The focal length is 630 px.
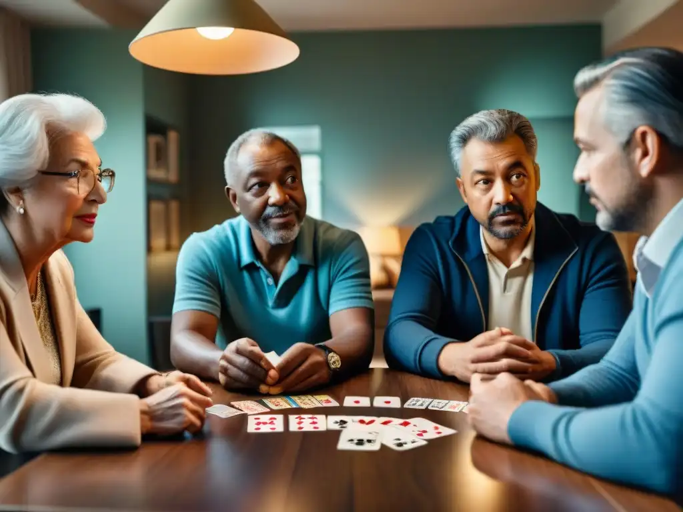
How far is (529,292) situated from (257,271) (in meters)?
0.90

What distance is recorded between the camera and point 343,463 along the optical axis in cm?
111

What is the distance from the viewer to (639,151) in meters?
1.08

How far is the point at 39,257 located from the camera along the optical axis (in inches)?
56.8

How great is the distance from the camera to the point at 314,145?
683 cm

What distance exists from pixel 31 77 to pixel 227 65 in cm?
370

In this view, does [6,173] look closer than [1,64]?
Yes

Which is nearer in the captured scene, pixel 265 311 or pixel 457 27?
pixel 265 311

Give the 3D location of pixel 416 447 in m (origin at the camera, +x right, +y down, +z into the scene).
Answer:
(0.14, 0.36, 1.19)

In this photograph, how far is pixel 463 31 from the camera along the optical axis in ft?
21.9

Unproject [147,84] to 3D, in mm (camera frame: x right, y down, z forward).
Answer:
(-1604, -1417, 5160)

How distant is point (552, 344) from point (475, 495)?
1071mm

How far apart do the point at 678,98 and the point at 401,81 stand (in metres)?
5.96

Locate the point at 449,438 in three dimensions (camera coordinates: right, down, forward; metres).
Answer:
(0.21, 0.36, 1.24)

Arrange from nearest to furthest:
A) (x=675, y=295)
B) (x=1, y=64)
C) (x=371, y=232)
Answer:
(x=675, y=295) < (x=1, y=64) < (x=371, y=232)

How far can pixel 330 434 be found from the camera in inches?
49.6

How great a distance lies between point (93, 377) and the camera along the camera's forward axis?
1.58 meters

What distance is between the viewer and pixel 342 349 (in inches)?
71.5

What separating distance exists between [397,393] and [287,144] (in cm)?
98

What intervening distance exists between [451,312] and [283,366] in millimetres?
659

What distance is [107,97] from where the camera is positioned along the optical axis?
502cm

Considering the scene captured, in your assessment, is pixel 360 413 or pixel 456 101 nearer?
pixel 360 413

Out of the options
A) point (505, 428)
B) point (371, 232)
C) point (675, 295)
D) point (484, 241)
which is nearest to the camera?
point (675, 295)
